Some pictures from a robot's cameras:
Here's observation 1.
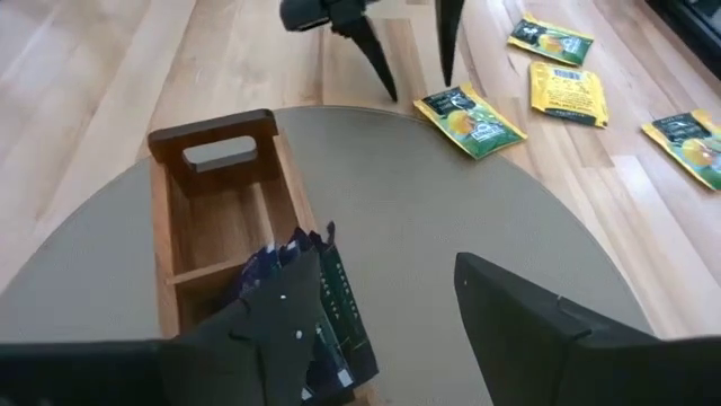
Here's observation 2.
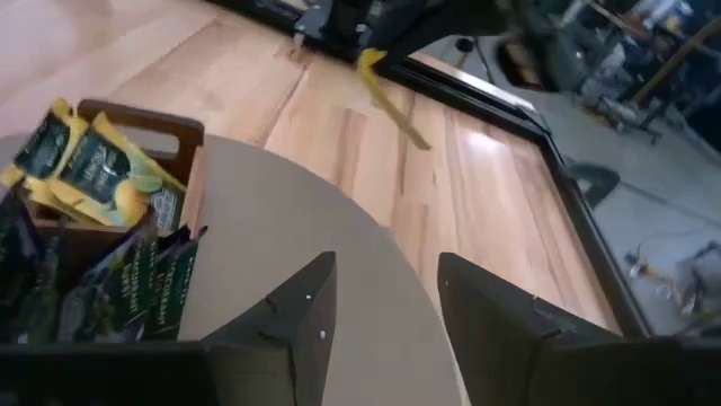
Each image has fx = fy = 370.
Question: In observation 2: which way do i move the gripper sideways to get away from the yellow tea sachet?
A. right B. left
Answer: A. right

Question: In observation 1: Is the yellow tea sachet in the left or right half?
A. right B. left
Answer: A. right

